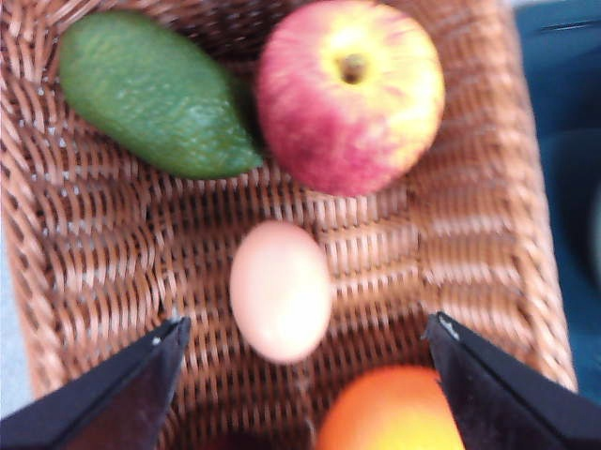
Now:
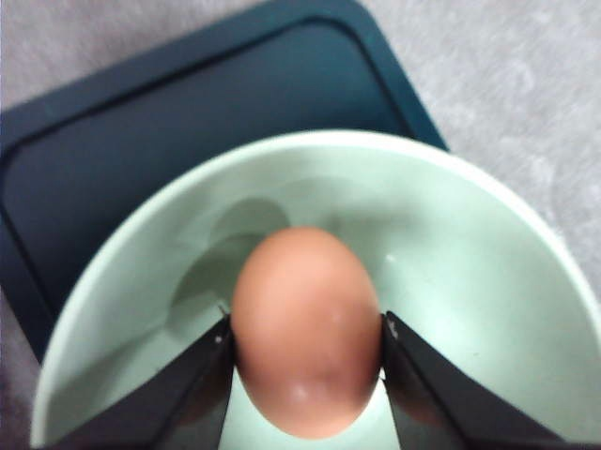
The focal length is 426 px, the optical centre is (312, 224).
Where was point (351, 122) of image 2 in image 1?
out of view
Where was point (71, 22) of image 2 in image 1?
out of view
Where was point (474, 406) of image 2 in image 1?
on the gripper
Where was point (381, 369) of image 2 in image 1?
on the gripper
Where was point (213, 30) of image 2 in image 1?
out of view
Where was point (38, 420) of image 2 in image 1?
out of view
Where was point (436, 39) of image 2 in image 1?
out of view
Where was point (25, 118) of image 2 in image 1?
[557, 16]
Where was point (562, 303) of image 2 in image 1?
out of view
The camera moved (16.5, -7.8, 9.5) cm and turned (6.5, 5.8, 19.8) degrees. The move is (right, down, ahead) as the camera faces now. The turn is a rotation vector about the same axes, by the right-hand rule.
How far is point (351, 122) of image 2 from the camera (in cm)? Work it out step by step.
In image 1: out of view, so can't triangulate
Estimated depth ≈ 16.9 cm
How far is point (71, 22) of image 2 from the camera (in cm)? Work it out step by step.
In image 1: out of view, so can't triangulate
Estimated depth ≈ 16.4 cm
